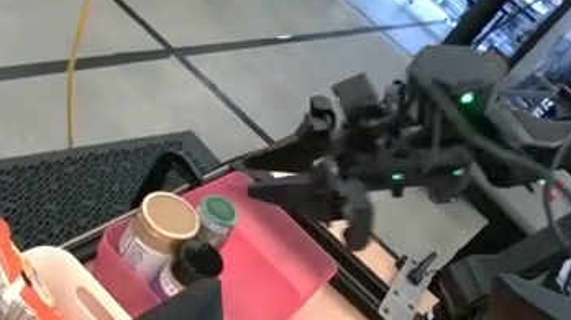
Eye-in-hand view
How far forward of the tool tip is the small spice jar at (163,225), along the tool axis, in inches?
14.0 inches
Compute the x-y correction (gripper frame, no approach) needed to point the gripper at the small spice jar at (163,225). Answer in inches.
5.6 inches left / 5.2 inches down
